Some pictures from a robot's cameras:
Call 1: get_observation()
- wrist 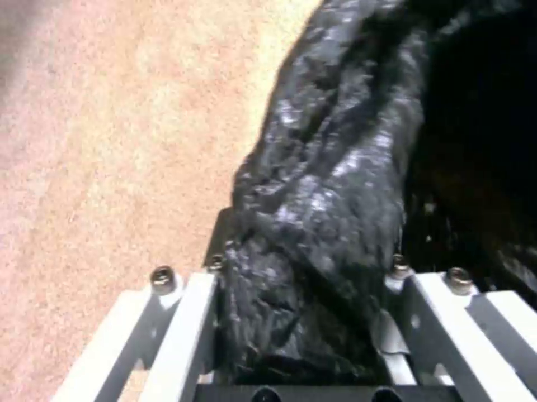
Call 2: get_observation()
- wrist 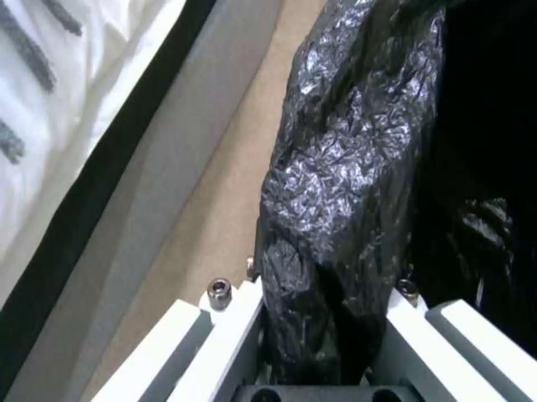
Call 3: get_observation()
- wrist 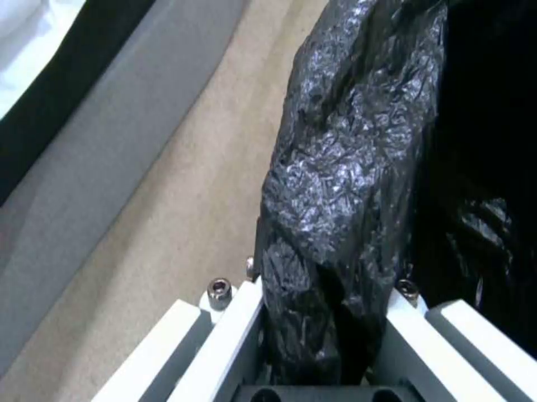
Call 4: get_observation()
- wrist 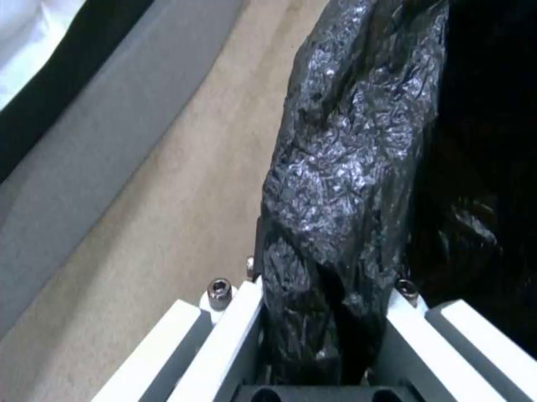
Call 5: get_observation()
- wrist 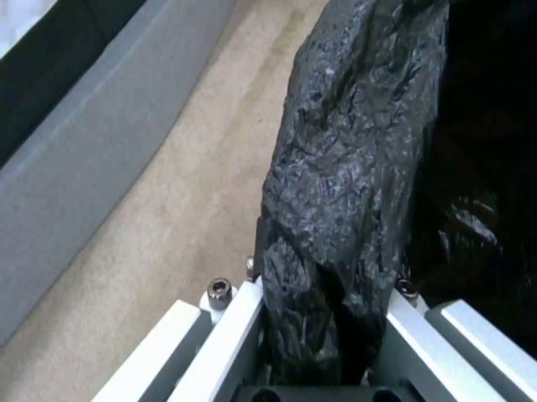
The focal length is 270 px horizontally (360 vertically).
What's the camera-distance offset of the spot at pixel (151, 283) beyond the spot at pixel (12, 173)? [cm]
11.0 cm
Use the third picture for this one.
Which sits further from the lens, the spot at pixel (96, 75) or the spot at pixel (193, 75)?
the spot at pixel (193, 75)
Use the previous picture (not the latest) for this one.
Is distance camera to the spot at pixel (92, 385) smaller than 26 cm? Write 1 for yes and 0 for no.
0
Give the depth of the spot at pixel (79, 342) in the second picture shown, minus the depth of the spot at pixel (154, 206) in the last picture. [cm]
-9.2 cm
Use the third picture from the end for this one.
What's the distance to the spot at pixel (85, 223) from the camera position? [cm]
50.4 cm
